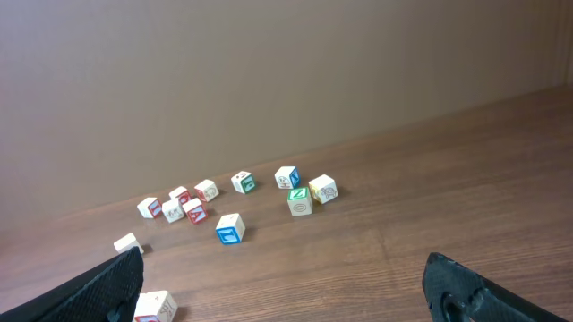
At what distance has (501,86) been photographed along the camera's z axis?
1.889 feet

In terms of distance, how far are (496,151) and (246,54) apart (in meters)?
0.454

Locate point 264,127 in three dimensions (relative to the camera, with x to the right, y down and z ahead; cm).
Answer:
(-4.1, -7.0, 62.1)

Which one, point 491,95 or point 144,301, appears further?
point 491,95

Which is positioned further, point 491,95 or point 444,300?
point 491,95

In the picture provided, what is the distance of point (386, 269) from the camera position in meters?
0.308

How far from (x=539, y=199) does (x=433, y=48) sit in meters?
0.335

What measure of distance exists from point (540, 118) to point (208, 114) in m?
0.604

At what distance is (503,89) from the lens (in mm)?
578

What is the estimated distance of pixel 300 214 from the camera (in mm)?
438

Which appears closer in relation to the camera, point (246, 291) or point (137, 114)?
point (246, 291)

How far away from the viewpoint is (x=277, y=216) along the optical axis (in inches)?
17.94

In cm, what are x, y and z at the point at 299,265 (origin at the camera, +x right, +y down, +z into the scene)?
(1.9, 12.7, 35.0)

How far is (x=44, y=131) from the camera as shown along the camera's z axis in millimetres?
630

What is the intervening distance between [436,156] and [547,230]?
197 millimetres

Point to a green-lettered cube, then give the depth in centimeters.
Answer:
(300, 201), 42.8 centimeters

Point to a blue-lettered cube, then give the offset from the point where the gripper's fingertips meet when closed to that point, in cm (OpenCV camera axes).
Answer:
(230, 227), offset (-7.6, 6.2, 32.0)

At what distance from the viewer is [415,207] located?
37.9 cm

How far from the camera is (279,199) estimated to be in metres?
0.493
